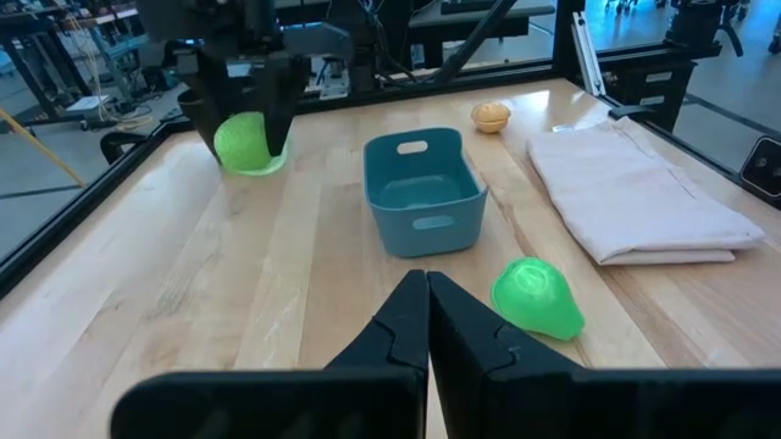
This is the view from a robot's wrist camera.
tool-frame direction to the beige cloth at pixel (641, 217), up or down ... down
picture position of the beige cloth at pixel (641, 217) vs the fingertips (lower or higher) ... higher
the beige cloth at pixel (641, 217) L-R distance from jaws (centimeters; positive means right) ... 20.3
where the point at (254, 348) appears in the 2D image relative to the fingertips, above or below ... below
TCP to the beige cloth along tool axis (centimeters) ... 22.4
